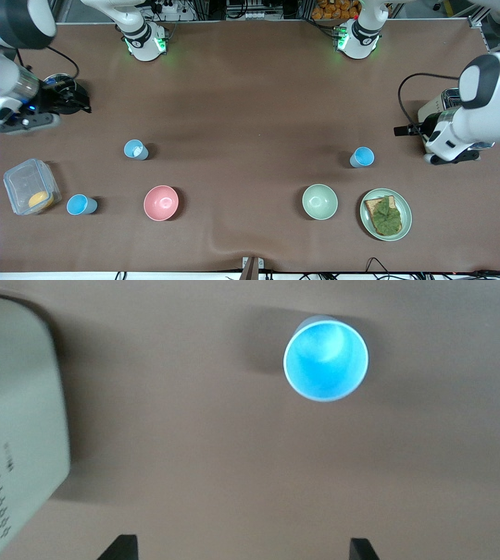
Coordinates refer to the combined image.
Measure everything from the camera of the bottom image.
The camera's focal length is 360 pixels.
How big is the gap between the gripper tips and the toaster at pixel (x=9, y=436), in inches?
The gap between the jaw tips and the toaster at pixel (x=9, y=436) is about 11.8 inches.
